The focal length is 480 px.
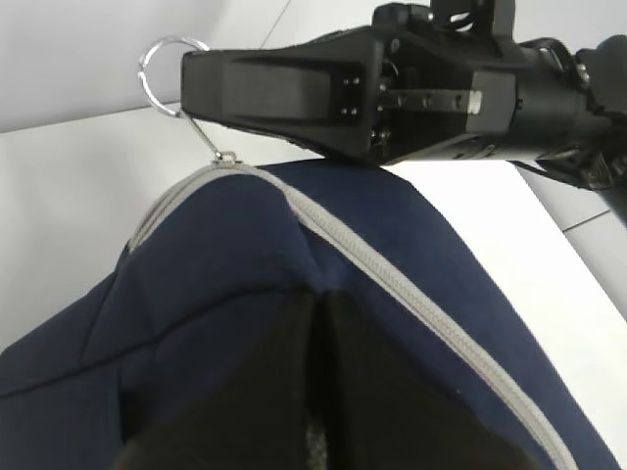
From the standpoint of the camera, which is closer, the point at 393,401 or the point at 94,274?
the point at 393,401

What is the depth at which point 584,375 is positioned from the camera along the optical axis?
0.572 m

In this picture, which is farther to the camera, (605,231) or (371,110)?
(605,231)

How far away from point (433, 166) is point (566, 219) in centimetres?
25.1

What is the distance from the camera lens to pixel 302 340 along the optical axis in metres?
0.089

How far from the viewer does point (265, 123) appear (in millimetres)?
194

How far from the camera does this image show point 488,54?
200mm

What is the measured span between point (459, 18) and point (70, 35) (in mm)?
259

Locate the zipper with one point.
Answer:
(392, 284)

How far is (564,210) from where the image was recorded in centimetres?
72.0

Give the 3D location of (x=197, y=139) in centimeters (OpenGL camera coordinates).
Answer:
(-10.5, 7.2, -43.9)

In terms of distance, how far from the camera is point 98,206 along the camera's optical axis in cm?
35.7

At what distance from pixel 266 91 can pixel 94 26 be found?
21.2cm

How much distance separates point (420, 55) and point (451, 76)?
0.016 metres

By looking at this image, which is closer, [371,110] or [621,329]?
[371,110]

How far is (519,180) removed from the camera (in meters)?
0.733

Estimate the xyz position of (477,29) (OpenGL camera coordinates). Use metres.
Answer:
(0.070, 0.080, -0.206)

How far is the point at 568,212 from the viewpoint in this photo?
2.354ft
